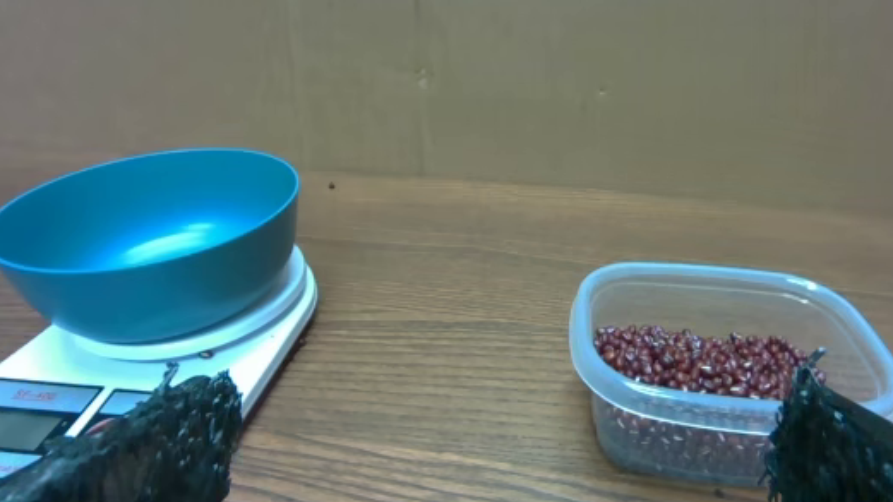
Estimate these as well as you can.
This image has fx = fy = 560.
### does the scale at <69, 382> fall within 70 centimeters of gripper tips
Yes

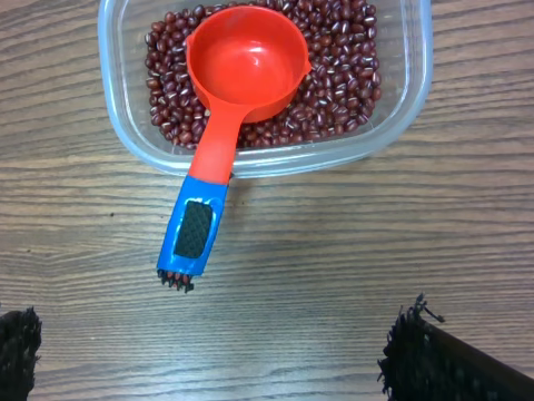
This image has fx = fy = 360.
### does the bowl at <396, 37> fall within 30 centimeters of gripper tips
Yes

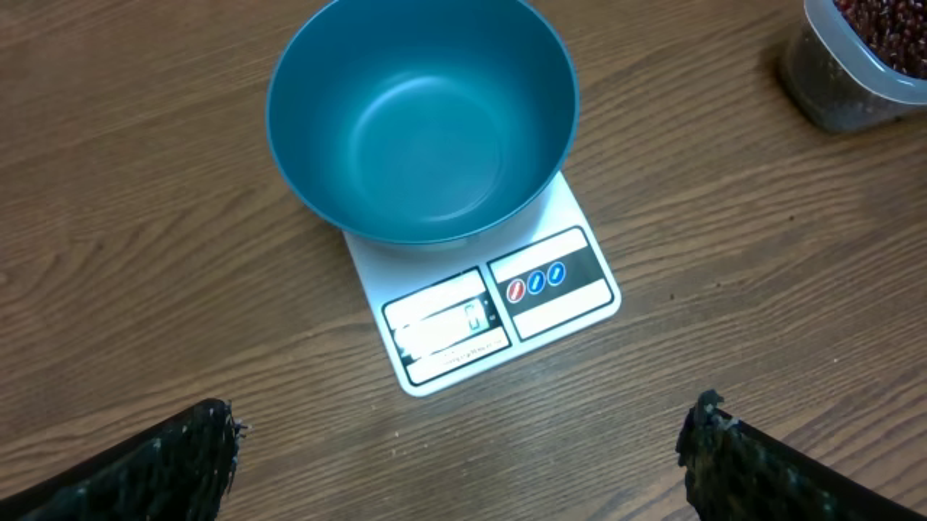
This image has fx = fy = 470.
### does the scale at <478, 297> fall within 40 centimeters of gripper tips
Yes

